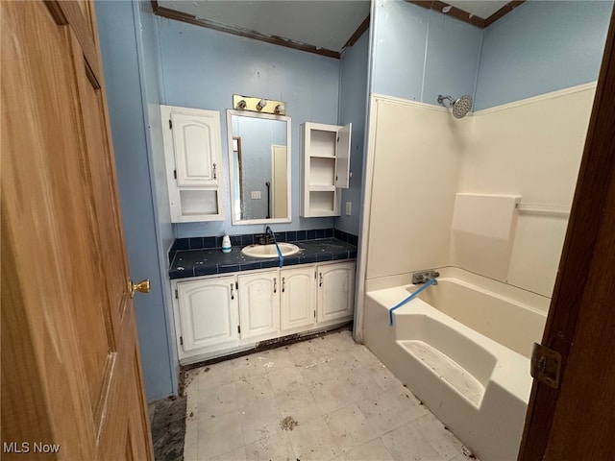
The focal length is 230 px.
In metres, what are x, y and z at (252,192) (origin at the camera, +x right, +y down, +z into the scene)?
(-0.51, -0.35, 2.14)

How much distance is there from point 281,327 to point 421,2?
105 inches

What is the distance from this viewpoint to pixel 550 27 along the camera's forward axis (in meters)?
1.51

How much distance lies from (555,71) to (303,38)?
71.7 inches

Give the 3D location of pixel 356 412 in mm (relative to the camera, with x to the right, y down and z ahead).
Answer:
(296, 1109, 1416)

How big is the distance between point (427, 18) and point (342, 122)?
93cm

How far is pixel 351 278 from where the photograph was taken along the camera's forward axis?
7.03ft

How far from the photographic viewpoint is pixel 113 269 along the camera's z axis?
62cm

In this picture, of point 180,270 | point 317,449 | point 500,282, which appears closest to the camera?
point 317,449

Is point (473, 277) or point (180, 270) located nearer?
point (180, 270)

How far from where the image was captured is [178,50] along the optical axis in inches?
69.2

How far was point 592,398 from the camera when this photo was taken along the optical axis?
398 millimetres

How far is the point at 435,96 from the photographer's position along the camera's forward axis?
6.02 feet

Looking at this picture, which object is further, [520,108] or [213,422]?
[520,108]

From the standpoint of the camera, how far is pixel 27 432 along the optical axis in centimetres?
21

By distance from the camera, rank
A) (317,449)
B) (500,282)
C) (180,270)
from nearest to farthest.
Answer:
(317,449), (180,270), (500,282)

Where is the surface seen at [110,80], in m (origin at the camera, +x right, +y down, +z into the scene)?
(-0.92, -0.70, 1.08)

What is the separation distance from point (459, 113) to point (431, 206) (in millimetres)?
727

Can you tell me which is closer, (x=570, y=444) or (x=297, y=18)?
(x=570, y=444)

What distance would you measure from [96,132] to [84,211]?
26cm

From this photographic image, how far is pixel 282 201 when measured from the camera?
7.40 ft

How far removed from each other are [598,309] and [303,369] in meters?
1.71

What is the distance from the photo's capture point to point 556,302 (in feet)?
1.48
